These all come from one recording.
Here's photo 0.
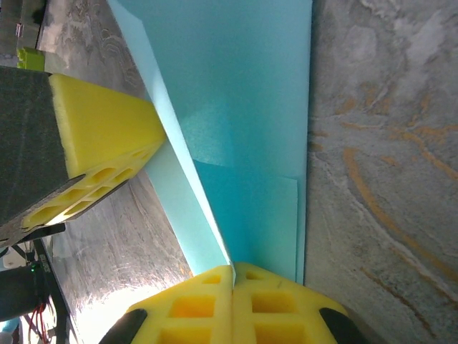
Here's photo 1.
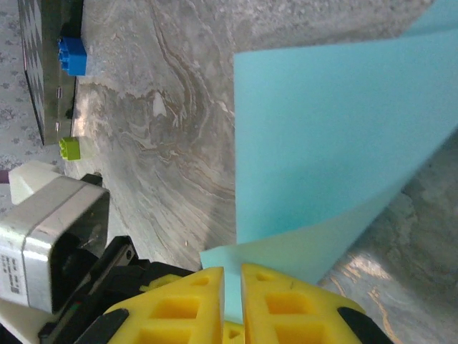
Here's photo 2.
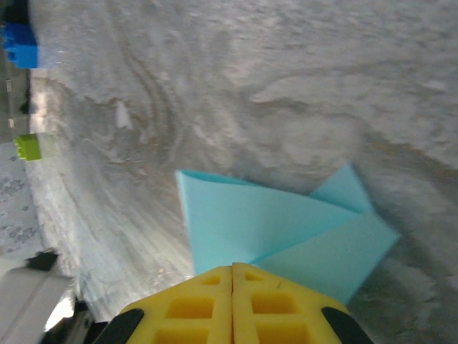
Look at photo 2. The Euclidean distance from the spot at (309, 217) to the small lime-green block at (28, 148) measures 17.7 inches.
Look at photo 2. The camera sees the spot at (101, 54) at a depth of 7.0 inches.
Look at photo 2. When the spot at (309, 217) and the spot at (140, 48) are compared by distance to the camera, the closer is the spot at (309, 217).
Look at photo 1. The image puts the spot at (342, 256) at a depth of 4.1 inches.
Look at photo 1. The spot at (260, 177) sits 5.1 inches from the camera.
